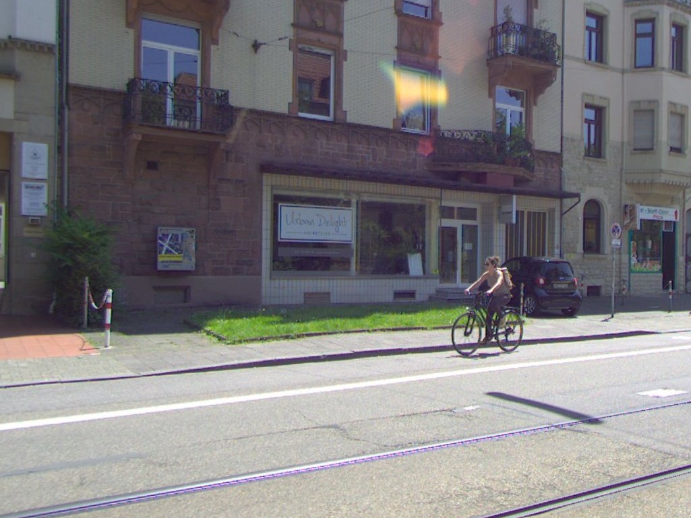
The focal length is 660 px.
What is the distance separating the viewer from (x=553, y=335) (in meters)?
13.8

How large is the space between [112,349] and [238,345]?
6.23 feet

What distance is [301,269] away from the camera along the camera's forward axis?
18.6m

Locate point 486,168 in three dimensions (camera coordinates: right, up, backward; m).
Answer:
(4.51, 2.77, -20.84)

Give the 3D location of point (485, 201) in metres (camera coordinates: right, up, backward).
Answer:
(4.79, 1.89, -22.29)

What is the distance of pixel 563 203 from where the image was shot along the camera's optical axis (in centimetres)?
2388

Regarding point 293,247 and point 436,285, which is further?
point 436,285

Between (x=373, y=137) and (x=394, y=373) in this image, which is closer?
(x=394, y=373)

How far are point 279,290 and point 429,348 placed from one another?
768cm

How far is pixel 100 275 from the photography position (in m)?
13.3

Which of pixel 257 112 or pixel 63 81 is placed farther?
pixel 257 112

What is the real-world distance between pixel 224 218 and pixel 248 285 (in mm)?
1805

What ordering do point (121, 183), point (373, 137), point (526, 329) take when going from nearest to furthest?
point (526, 329)
point (121, 183)
point (373, 137)

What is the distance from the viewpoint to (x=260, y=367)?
9187 mm

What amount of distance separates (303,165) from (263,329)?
263 inches

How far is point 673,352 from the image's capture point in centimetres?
1053

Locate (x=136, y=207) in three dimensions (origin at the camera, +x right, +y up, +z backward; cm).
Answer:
(-503, 120, -1649)

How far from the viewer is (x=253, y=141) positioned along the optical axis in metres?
18.0

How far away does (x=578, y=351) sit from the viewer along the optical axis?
421 inches

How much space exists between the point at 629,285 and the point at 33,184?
69.1 ft

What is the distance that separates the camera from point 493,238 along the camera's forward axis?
22192 mm

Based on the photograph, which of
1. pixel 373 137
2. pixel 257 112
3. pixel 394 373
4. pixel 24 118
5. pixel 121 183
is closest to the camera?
pixel 394 373

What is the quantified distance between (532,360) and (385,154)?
1134 centimetres
